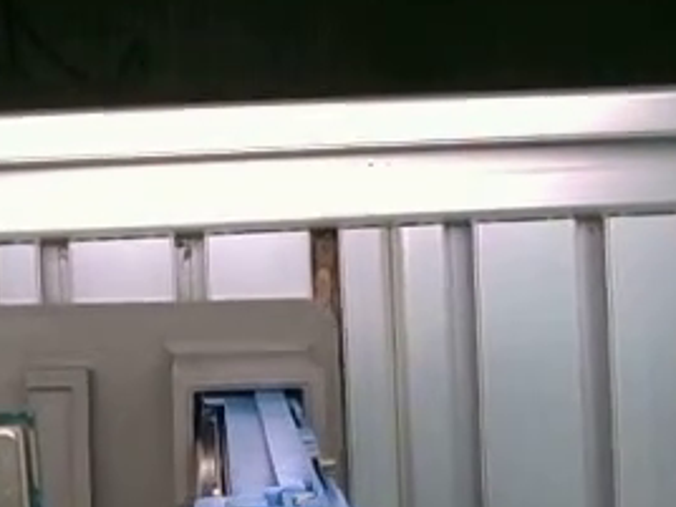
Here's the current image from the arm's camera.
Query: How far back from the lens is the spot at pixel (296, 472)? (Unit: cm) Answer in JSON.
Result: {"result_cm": 17.7}
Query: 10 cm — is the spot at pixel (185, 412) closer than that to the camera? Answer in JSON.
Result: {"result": false}
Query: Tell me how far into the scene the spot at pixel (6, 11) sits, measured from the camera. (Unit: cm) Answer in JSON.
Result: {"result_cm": 105.2}
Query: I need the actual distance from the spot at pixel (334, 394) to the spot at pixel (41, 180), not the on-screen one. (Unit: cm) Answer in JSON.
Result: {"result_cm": 10.5}
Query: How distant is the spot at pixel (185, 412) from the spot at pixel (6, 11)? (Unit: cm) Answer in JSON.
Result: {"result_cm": 91.2}
